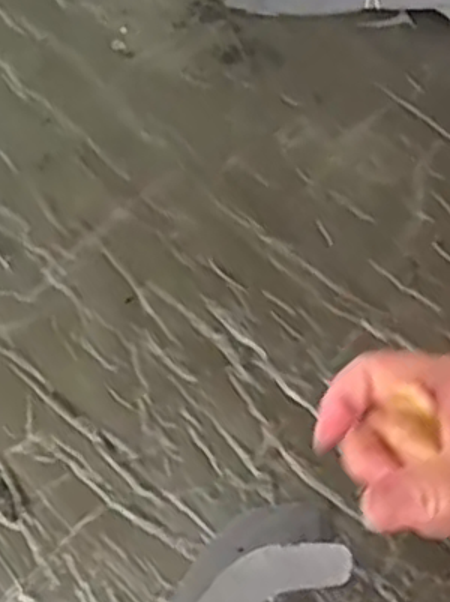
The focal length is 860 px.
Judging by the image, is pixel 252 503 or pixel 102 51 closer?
pixel 252 503

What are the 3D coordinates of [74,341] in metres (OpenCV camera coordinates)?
(-0.079, 0.021, 0.455)

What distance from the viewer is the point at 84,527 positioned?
1.344 feet

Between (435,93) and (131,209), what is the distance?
0.673 feet

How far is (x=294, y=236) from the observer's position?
48.5 cm

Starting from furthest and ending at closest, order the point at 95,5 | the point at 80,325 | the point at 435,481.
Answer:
the point at 95,5 → the point at 80,325 → the point at 435,481

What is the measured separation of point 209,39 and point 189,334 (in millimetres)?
211

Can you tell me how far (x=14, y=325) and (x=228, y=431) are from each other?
0.128 metres

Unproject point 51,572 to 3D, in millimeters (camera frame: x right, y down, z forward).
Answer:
(-79, 124, 399)

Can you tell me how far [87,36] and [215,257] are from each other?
186mm

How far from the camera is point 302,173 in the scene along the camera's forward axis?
50.6 centimetres

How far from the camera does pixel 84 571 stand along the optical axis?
15.74 inches

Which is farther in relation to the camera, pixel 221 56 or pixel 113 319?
pixel 221 56

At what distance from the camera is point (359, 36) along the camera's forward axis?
547 millimetres

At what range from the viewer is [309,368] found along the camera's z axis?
0.446 meters

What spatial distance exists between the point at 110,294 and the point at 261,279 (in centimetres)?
8.3

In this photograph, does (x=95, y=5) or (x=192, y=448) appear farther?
(x=95, y=5)

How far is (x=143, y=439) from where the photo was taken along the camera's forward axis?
0.430m

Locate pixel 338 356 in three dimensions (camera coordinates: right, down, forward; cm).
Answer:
(5.9, 2.9, 44.9)

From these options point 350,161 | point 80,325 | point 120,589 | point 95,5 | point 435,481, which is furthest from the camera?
point 95,5

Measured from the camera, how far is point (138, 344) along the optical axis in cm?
45.3

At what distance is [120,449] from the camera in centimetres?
42.8

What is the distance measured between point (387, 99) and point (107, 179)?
7.09 inches
